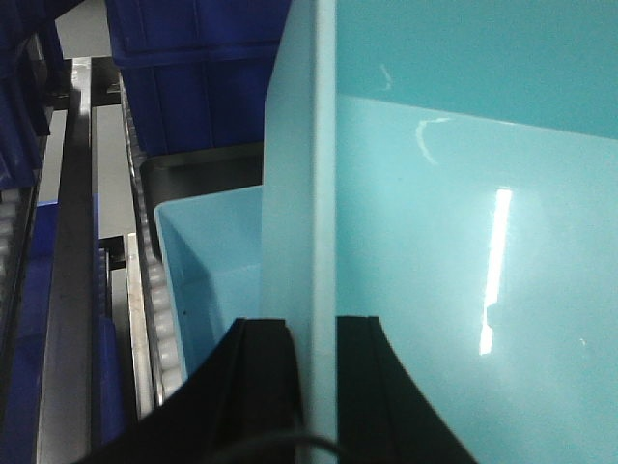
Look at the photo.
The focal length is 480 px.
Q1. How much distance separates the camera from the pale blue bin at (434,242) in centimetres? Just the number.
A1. 22

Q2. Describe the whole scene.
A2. A close-up view shows light teal plastic containers, with a pale vertical edge running down the middle and a bright reflection on the smooth surface at right. Dark blue plastic bins and metal rails are visible at the left and top. Black gripper parts stick up from the bottom edge.

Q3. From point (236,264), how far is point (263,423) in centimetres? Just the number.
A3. 44

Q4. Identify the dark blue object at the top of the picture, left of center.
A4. A plastic bin

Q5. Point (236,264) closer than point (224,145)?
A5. Yep.

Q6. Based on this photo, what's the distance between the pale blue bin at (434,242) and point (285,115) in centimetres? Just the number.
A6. 9

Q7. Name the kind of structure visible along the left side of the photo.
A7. A metal frame or rack

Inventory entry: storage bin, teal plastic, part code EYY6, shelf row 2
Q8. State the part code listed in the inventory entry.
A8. The part code listed is EYY6.

